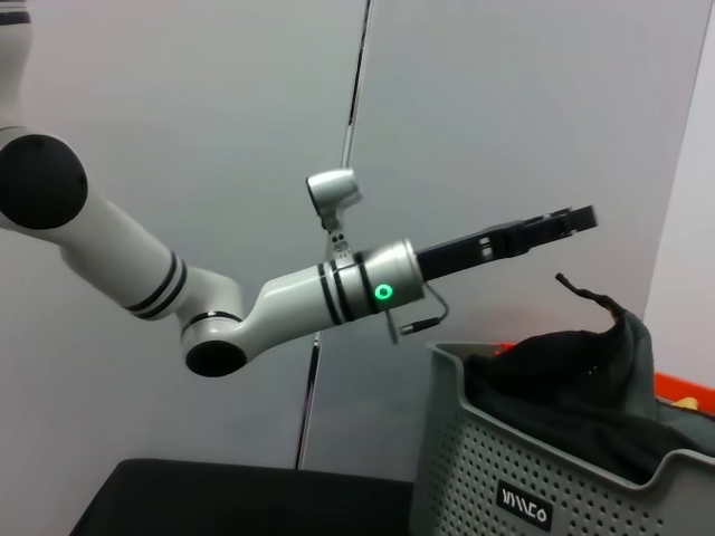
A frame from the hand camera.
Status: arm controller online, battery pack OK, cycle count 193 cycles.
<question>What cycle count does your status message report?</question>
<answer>193 cycles</answer>
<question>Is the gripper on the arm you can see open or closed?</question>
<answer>It looks closed, though it's seen from the side so that's hard to confirm.</answer>
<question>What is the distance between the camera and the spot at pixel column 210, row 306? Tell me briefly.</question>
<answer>53.1 cm from the camera.</answer>
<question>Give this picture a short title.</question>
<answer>Robot arm beside a laundry basket</answer>
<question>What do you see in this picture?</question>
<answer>A white and black robot arm reaches out in front of a pale grey wall, with a grey perforated basket holding dark cloth at the lower right.</answer>
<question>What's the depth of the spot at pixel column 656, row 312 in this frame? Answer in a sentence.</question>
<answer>That's 83.0 cm.</answer>
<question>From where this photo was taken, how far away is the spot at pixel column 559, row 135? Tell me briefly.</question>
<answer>78.7 cm from the camera.</answer>
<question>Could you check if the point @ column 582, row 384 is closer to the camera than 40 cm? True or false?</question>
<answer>False</answer>
